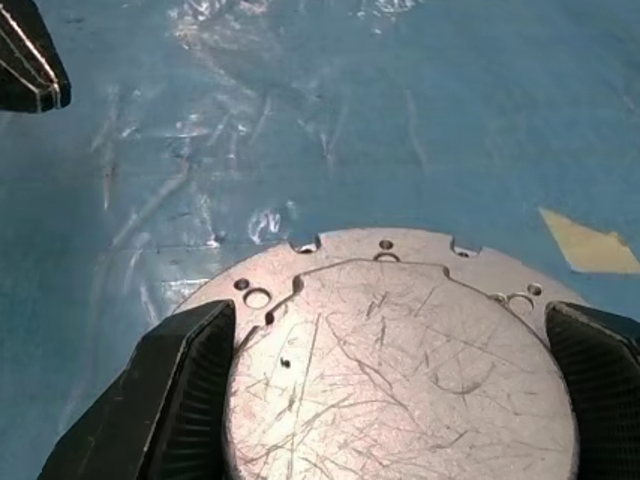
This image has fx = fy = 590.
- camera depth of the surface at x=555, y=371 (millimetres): 91
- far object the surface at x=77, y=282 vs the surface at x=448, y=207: surface at x=448, y=207
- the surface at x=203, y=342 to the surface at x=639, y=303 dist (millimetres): 147
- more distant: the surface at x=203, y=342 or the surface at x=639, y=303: surface at x=639, y=303
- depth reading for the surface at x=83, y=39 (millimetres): 242
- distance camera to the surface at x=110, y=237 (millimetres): 172
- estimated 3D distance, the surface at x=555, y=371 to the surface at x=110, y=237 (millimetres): 129
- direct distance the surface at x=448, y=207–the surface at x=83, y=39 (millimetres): 163
